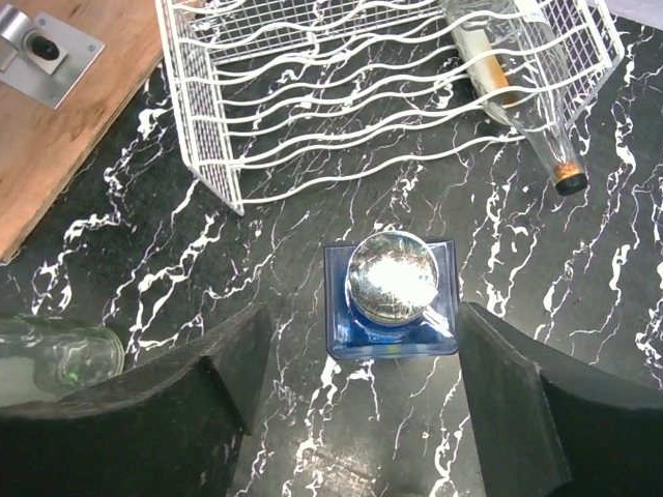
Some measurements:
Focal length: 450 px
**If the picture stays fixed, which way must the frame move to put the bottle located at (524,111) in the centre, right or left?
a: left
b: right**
b

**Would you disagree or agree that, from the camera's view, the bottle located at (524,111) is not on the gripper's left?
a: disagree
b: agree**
b

